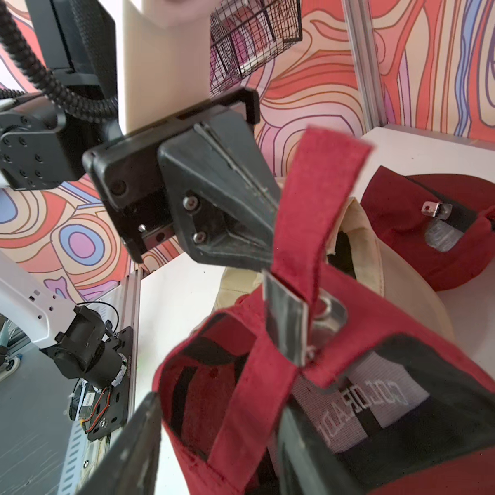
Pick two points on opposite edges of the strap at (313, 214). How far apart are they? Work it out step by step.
Physical span: about 1.4 cm
Endpoints: (280, 202), (335, 222)
Apparent span = sqrt((335 - 280)^2 + (222 - 202)^2) = 59 px
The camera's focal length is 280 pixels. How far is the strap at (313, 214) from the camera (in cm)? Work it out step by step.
Distance from the camera = focal length * physical span / apparent span = 280 * 1.4 / 59 = 6.6 cm
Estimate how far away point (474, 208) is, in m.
0.355
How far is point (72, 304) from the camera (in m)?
0.454
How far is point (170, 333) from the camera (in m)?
0.532
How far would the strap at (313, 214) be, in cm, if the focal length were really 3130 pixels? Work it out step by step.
Distance from the camera = focal length * physical span / apparent span = 3130 * 1.4 / 59 = 74.3 cm
